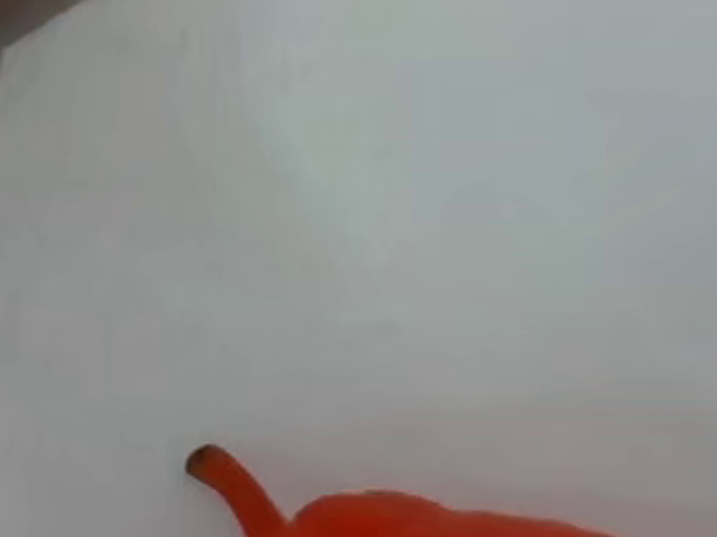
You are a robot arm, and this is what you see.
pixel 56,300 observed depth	23.4 cm
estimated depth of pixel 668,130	23.8 cm
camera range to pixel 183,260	23.5 cm
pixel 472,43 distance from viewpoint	24.0 cm
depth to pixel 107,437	23.1 cm
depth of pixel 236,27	24.0 cm
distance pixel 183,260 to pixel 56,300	2.0 cm
